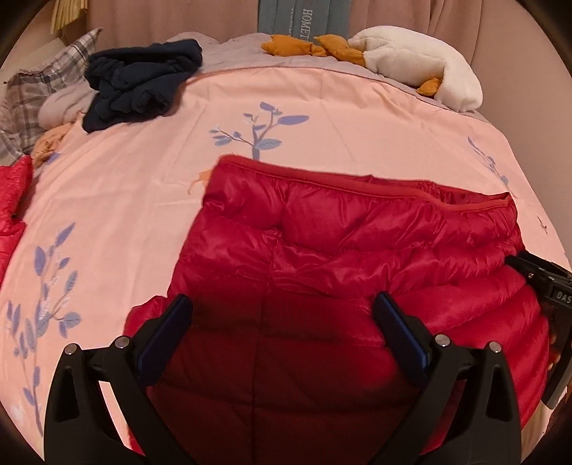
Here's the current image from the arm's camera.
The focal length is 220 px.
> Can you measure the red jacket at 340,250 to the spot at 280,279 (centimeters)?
The spot at 280,279 lies at a distance from the red jacket at 340,250 of about 3.8 centimetres.
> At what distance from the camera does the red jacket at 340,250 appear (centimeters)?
Along the camera's viewing axis, the red jacket at 340,250 is 12.5 centimetres out.
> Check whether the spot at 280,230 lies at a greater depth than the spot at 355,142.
no
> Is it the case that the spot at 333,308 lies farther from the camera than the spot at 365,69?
no
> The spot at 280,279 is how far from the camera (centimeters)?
The spot at 280,279 sits 11.8 centimetres from the camera.
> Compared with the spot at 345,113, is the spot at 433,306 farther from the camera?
no
